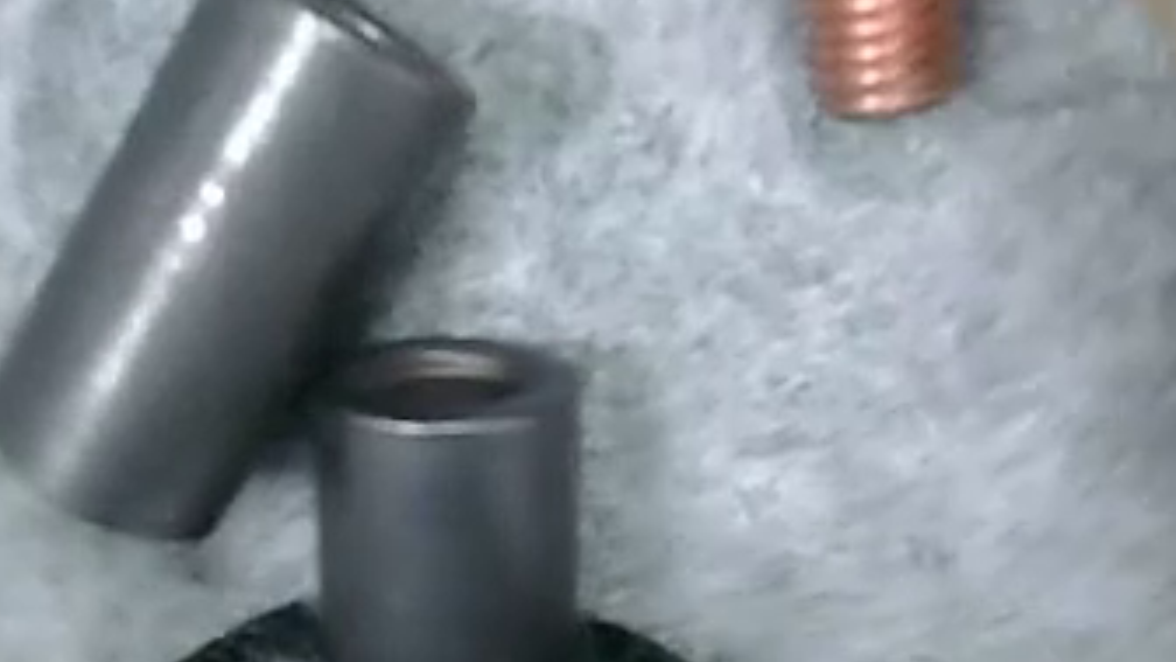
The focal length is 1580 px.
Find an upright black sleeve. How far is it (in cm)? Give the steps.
Location: (442, 593)
Endpoints: (316, 607), (575, 607)
Size in the image = 575 − 316 = 259 px
Physical size ≈ 1.7 cm
Depth = focal length × physical size ÷ size in the image = 1580 × 1.7 ÷ 259 = 10.4 cm
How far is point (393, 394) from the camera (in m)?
0.099
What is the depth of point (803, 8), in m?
0.101
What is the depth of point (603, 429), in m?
0.111
